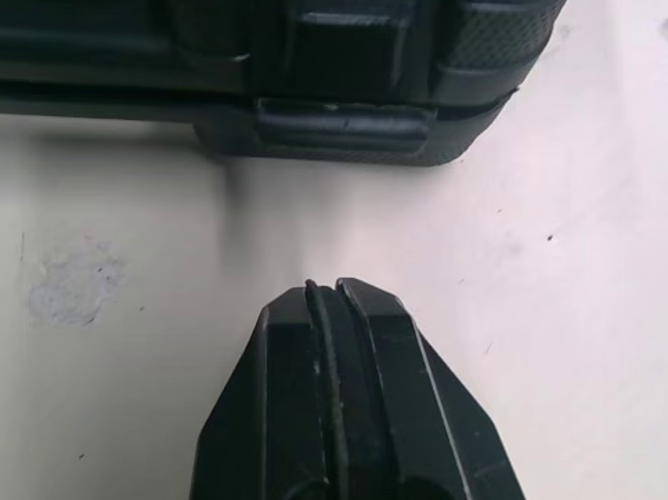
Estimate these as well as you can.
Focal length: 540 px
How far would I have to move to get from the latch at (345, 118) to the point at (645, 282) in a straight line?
8.2 centimetres
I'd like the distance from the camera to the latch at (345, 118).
9.2 centimetres
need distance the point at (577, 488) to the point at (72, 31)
12.4 centimetres
